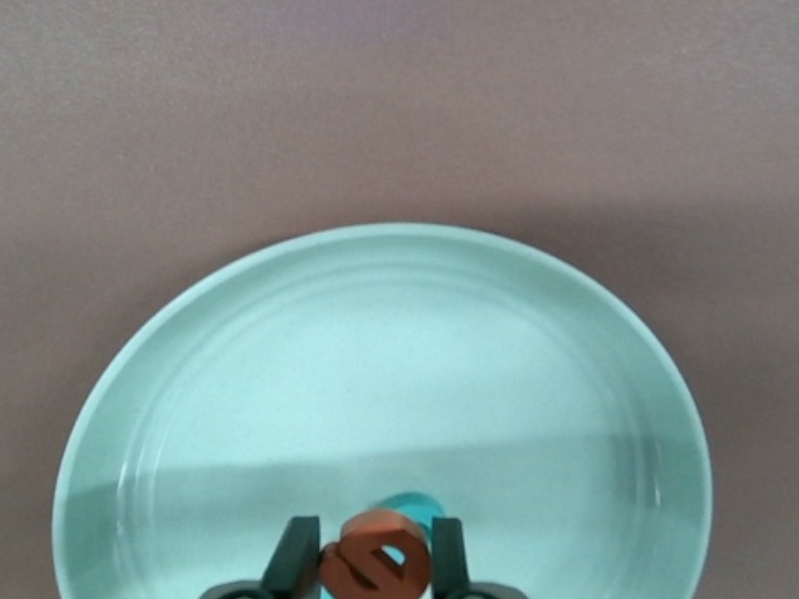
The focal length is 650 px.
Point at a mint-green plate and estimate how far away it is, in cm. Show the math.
Location: (351, 368)
Endpoints: (79, 417), (702, 438)
Apparent size = sqrt((702 - 79)**2 + (438 - 417)**2) = 623 px
Actual size ~ 18.2 cm
Distance from the camera = focal length * actual size / apparent size = 650 * 18.2 / 623 = 19.0 cm
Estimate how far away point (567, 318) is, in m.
0.197
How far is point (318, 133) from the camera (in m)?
0.190
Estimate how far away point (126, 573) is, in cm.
20.3
